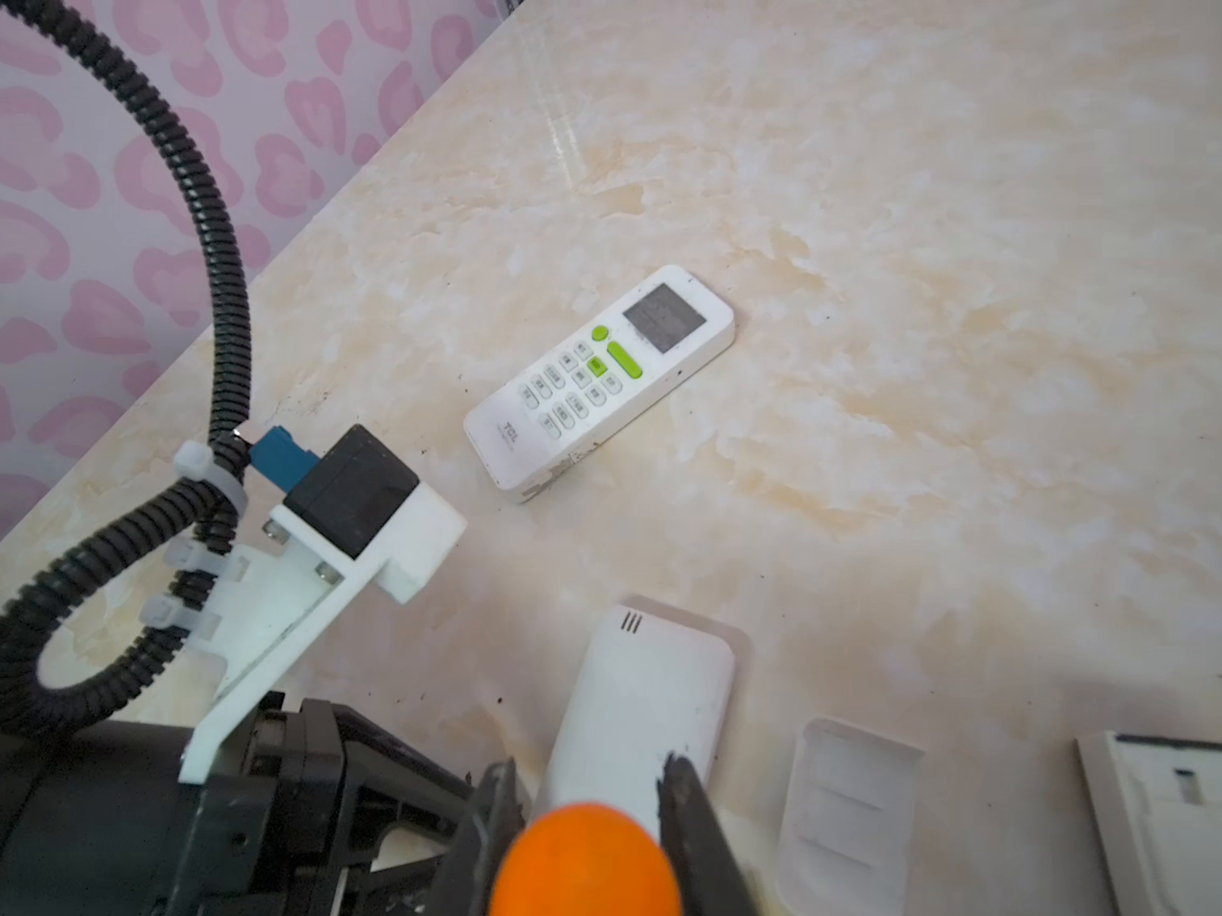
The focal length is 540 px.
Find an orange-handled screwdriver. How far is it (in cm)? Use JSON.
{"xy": [583, 888], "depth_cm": 6.3}
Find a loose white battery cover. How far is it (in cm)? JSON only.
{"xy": [847, 821], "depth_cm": 17.4}
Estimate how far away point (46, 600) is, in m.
0.10
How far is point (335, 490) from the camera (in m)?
0.14
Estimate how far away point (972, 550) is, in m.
0.20
